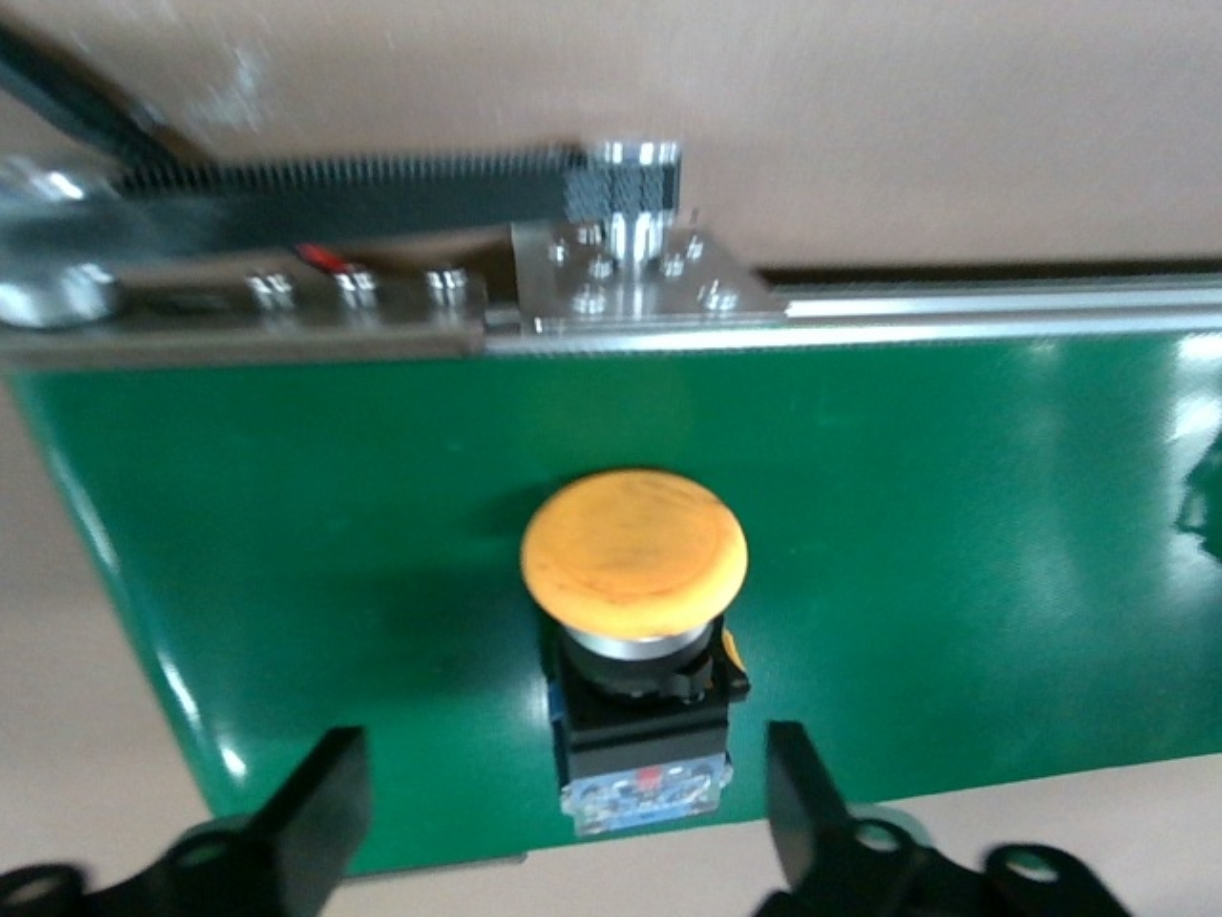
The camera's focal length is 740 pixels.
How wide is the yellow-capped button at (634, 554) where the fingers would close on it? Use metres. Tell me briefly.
Measured across, the yellow-capped button at (634, 554) comes to 0.04 metres.
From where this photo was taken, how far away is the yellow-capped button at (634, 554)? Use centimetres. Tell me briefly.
Relative to the camera, the yellow-capped button at (634, 554) sits at a depth of 13 centimetres.
